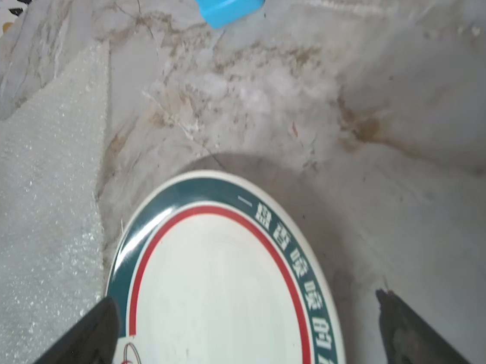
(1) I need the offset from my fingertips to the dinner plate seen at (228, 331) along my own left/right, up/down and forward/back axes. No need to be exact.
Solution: Left: 14 millimetres, down: 87 millimetres and forward: 49 millimetres.
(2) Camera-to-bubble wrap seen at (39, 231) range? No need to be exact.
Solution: 336 millimetres.
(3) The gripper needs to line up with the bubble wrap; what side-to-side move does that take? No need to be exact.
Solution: Left: 247 millimetres.
